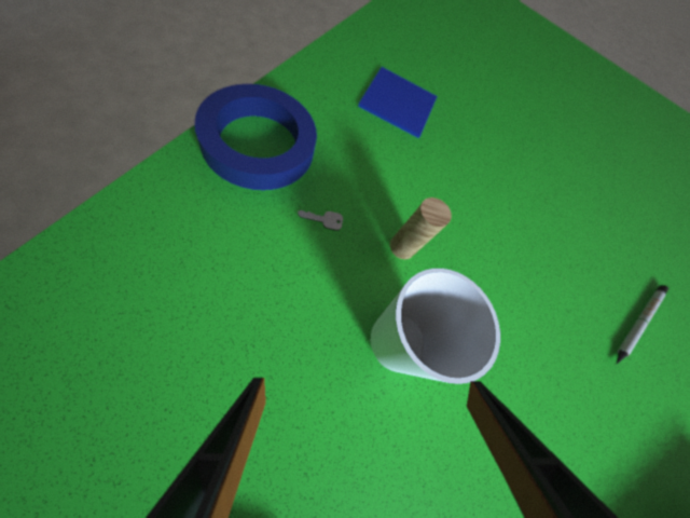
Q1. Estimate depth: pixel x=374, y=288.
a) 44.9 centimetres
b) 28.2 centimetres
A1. b

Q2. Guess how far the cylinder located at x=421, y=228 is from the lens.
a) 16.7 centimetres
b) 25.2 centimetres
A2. b

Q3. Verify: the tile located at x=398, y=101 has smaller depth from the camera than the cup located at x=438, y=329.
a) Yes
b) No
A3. b

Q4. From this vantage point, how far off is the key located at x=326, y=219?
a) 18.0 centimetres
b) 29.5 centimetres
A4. b

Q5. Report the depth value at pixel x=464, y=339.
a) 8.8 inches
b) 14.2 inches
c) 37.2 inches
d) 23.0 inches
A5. a

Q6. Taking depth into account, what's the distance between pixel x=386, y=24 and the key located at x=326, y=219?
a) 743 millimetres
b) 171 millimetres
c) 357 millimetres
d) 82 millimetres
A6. c

